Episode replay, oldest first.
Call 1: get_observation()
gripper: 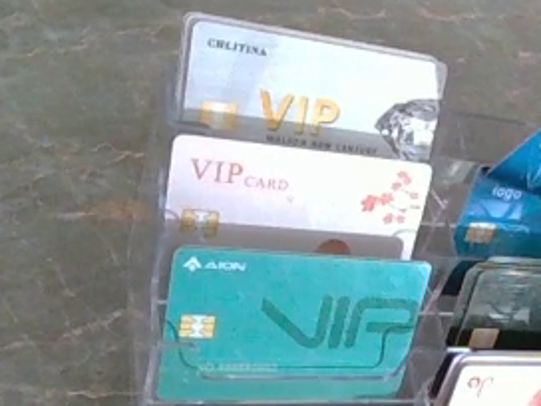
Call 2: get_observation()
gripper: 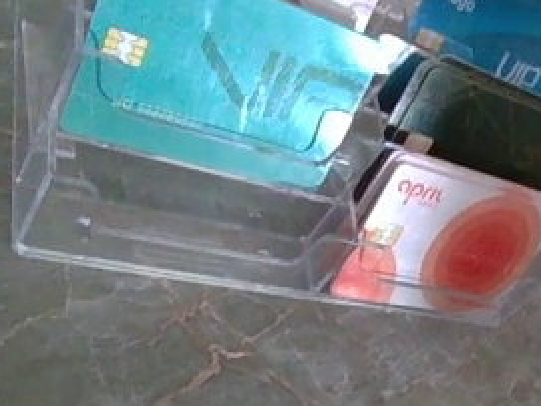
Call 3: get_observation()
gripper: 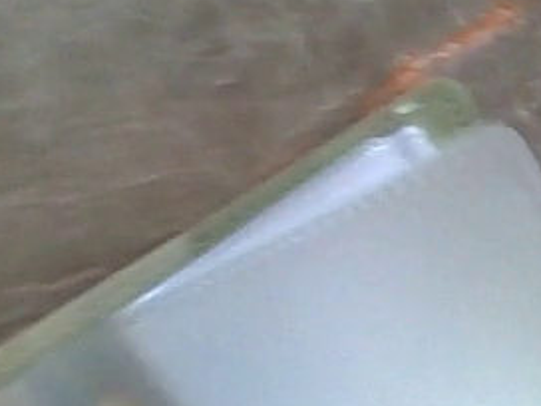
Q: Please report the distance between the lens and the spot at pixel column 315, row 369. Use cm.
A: 12 cm
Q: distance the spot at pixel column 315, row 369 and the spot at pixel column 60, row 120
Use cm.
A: 5 cm
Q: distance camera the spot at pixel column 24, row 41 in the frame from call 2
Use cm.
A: 26 cm
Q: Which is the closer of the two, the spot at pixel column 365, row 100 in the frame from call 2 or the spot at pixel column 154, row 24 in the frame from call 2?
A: the spot at pixel column 154, row 24 in the frame from call 2
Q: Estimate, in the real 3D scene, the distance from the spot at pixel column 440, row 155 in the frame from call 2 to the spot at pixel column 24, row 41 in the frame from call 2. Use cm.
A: 14 cm
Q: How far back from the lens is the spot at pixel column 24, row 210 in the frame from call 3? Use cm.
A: 11 cm
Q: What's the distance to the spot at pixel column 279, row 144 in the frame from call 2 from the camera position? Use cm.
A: 25 cm
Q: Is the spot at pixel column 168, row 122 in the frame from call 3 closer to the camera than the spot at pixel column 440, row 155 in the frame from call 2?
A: yes
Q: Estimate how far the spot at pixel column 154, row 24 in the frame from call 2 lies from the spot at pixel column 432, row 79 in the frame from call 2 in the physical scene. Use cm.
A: 9 cm
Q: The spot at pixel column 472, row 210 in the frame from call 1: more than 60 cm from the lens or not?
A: no
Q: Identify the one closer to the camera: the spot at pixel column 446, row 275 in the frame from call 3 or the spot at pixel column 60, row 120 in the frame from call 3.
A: the spot at pixel column 60, row 120 in the frame from call 3
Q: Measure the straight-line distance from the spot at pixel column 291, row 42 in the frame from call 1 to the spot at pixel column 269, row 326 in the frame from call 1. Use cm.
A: 9 cm
